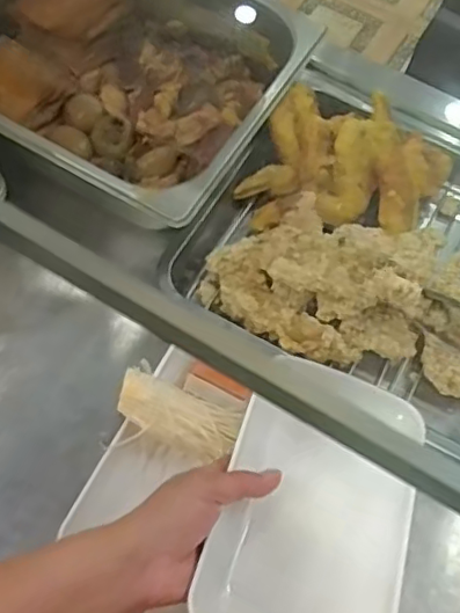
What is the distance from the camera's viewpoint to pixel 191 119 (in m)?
0.62

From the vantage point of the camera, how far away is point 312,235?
574 millimetres

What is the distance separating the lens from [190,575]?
1.335 ft

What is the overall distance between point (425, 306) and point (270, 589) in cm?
20.8

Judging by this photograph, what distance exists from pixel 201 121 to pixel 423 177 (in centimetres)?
21.0

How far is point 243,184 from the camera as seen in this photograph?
61.9 centimetres

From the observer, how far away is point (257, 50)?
0.67 m

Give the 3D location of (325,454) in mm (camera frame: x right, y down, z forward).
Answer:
(70, 109, 489)

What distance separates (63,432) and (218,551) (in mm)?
186

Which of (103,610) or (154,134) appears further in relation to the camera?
(154,134)

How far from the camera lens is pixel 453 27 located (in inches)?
42.17

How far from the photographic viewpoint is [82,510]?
500 mm

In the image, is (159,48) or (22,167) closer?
(22,167)

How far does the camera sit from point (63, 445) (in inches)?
21.06

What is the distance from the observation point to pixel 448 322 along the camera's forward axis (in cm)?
44.7

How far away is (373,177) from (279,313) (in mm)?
158

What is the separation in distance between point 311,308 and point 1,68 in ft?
1.21

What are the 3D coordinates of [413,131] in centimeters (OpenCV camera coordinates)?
(17.1, -16.3, 63.3)

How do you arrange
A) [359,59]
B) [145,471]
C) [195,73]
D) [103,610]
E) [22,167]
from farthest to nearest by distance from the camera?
[359,59] → [195,73] → [22,167] → [145,471] → [103,610]

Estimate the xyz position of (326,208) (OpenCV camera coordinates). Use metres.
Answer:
(0.089, -0.091, 0.621)

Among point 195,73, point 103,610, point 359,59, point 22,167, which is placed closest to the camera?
point 103,610

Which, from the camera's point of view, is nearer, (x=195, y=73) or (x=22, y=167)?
(x=22, y=167)

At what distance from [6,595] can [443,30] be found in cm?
104.2
